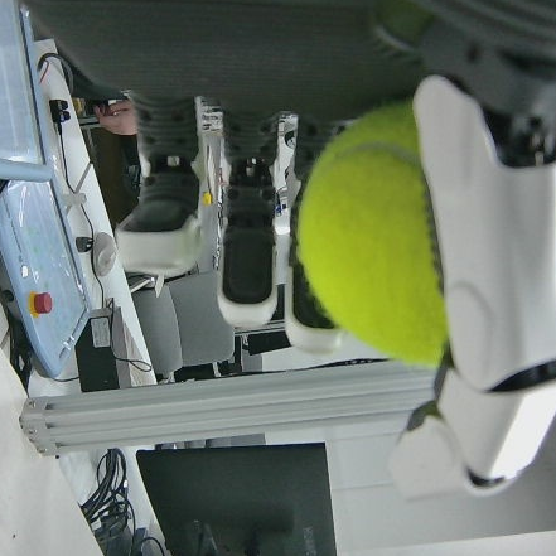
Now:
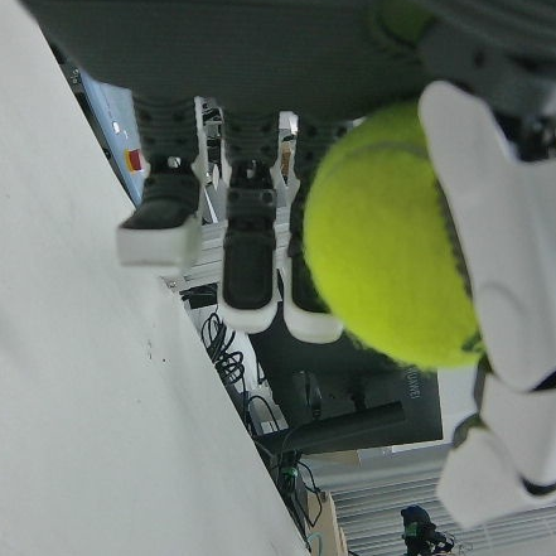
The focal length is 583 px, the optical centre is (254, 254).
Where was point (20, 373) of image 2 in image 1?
out of view
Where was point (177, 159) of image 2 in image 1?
moved
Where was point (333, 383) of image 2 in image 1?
[228, 535]
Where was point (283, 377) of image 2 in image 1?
[175, 524]
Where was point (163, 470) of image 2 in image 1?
out of view
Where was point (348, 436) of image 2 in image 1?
out of view
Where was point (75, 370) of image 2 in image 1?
out of view
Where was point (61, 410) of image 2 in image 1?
out of view
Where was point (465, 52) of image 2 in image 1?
on the gripper
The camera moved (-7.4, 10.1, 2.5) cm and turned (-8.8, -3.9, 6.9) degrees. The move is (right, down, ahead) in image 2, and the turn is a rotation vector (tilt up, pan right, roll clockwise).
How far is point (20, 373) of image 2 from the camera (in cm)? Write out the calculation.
Match in image 1: out of view, so can't triangulate
Estimated depth ≈ 34.7 cm
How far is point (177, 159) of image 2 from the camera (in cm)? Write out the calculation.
Match in image 1: it moved, so can't triangulate
Estimated depth ≈ 15.6 cm
